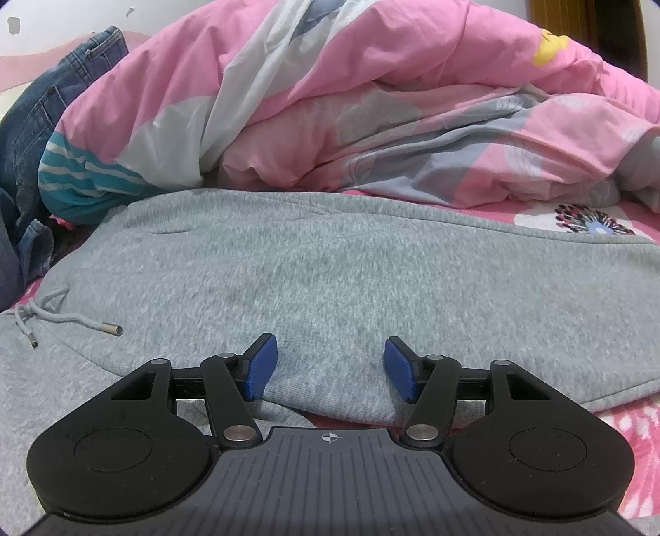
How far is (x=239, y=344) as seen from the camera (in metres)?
0.158

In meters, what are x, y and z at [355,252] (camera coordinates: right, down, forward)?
(0.018, -0.013, 0.225)

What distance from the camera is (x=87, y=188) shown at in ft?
0.918

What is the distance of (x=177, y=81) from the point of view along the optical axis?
0.782ft

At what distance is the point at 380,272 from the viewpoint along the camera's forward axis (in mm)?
210

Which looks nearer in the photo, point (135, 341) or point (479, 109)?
point (135, 341)

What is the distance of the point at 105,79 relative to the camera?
0.713 ft

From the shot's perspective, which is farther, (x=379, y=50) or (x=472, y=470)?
(x=379, y=50)

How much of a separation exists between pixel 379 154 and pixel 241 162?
0.492 ft

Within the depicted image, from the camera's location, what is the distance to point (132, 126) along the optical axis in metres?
0.256

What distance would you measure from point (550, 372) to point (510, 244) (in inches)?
5.55

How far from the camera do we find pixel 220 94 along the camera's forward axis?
0.246 meters

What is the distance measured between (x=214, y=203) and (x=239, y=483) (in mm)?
294

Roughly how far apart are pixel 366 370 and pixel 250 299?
88 millimetres

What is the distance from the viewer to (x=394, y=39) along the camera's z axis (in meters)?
0.246

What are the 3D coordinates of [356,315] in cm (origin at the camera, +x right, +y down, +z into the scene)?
(1.5, 2.6, 17.9)

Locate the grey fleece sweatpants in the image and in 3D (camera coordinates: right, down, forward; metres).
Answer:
(330,268), at (0.000, -0.002, 0.213)
